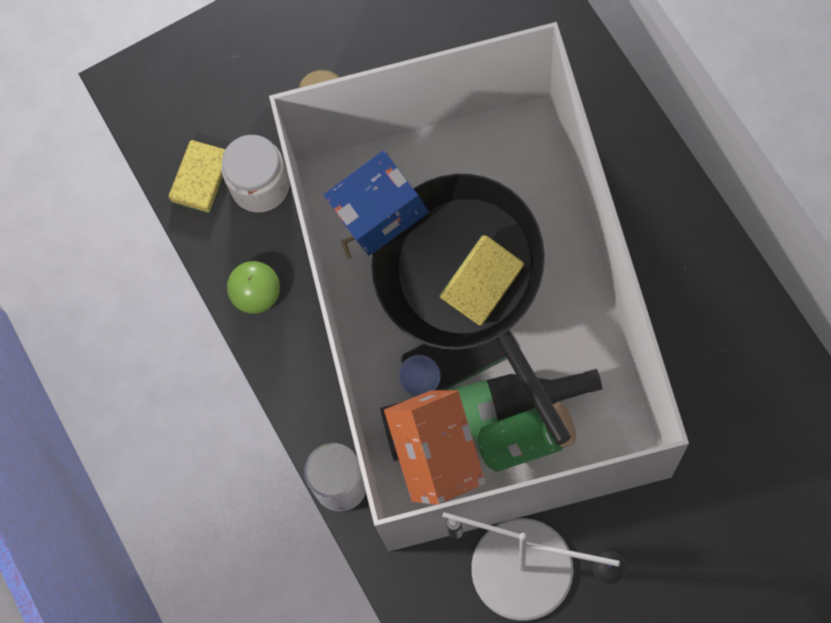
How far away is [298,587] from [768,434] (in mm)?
1016

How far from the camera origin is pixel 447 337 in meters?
2.088

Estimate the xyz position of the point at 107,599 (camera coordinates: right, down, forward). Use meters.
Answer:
(-0.477, 0.447, 2.390)

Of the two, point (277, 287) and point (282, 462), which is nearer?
point (277, 287)

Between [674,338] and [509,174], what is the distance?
1.118ft

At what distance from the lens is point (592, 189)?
2116 millimetres

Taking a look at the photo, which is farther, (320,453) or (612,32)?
(612,32)

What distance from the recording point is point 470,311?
2.058 meters

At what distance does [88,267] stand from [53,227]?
112 millimetres

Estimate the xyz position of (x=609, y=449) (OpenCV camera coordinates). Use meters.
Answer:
(0.268, 0.191, 2.125)

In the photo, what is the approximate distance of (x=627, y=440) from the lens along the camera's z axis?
6.979 feet

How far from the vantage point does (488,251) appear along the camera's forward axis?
2.055 metres

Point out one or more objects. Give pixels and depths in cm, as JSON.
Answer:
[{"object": "battery", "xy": [454, 528], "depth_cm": 184.9}, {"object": "box", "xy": [376, 203], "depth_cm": 203.0}]

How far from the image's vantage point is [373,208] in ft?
6.657

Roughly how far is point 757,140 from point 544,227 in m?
0.916

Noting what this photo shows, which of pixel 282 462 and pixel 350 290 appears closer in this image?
pixel 350 290

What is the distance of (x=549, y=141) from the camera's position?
2.265 metres

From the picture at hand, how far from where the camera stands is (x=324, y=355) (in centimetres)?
219.3
